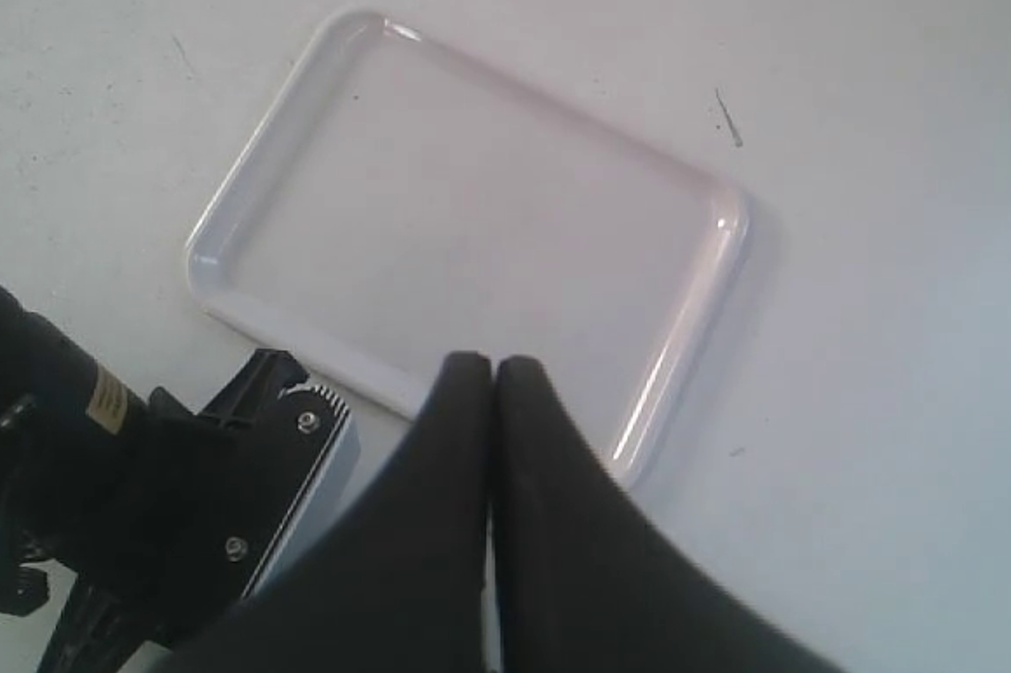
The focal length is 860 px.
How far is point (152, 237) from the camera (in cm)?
48.0
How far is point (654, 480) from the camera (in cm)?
44.0
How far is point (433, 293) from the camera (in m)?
0.467
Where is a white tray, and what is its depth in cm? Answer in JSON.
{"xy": [419, 208], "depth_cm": 48.0}
